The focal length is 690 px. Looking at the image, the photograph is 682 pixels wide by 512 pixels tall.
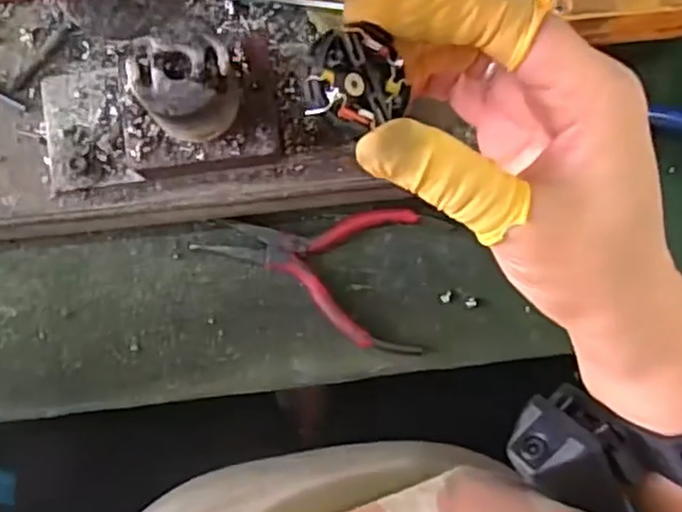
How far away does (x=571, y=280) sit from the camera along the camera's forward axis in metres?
0.211

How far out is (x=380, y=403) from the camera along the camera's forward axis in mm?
543

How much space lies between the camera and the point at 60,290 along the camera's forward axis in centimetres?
34.0

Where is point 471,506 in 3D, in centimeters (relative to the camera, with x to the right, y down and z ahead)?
(5.2, 10.0, 27.5)

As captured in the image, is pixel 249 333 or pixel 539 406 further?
pixel 249 333

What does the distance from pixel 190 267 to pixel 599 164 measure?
0.209 m

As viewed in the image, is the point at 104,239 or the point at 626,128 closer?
the point at 626,128

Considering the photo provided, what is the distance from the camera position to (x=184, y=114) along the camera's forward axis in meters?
0.231

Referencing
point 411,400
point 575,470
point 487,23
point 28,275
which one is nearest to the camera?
point 487,23

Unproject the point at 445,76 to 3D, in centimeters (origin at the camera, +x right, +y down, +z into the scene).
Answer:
(3.8, -6.6, 25.6)

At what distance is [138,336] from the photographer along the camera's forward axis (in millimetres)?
339

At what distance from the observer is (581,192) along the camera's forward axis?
201mm

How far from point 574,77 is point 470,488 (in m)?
0.175

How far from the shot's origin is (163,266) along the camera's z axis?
34.2 cm

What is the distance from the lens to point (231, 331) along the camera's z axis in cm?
34.2

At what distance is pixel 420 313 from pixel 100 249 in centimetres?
16.5

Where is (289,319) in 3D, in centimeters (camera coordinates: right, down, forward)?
(-2.6, 3.2, 34.2)

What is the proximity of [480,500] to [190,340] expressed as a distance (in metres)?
0.156

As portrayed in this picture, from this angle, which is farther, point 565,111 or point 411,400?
point 411,400

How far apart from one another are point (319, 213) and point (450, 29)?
0.539 ft

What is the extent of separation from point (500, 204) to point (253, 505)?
18.3cm

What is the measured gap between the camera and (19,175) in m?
0.295

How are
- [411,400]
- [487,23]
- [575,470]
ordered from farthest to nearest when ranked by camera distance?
[411,400] > [575,470] > [487,23]
